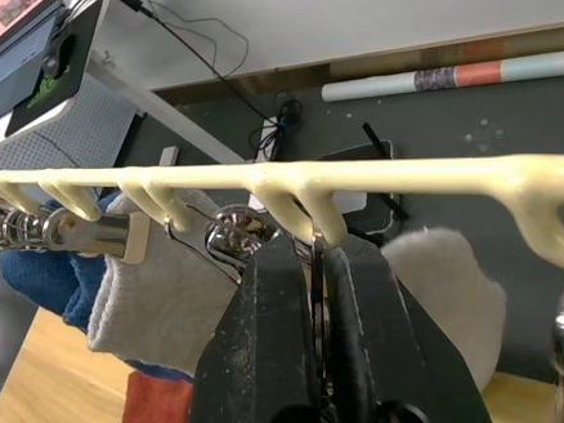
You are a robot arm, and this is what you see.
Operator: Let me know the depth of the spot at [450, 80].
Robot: 120.3 cm.
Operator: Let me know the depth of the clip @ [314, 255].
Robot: 9.0 cm.
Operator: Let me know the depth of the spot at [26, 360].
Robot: 58.5 cm.
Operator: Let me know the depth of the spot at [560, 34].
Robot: 102.6 cm.
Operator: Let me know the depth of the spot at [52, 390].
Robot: 52.8 cm.
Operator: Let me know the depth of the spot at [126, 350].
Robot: 17.8 cm.
